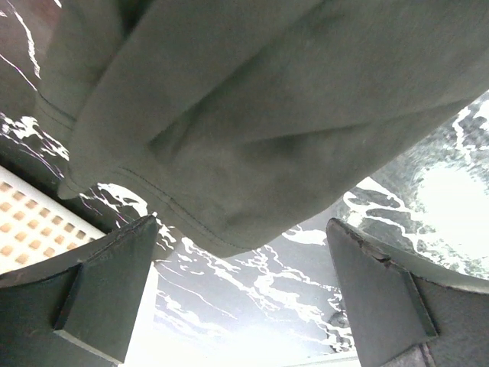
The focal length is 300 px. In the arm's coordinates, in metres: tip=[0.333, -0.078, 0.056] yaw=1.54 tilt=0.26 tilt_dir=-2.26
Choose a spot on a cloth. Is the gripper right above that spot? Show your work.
Cloth: at (238, 112)
Going straight down, the gripper lands at: (249, 199)
Error right in the picture ≈ -0.006 m
Error up in the picture ≈ 0.051 m
Picture right, in the arm's axes = (cos(yaw), sin(yaw)) = (cos(1.54), sin(1.54)) = (0.031, 1.000)
Picture up, in the arm's axes = (-sin(yaw), cos(yaw)) = (-1.000, 0.031)
Move = error right × picture right + error up × picture up = -0.006 × (0.031, 1.000) + 0.051 × (-1.000, 0.031) = (-0.051, -0.004) m
New position = tip + move = (0.333, -0.078) + (-0.051, -0.004) = (0.282, -0.082) m
Length of the move = √((-0.051)² + (-0.004)²) = 0.051 m
Lined up (within 0.02 m)? 0.051 ≥ 0.02, so no
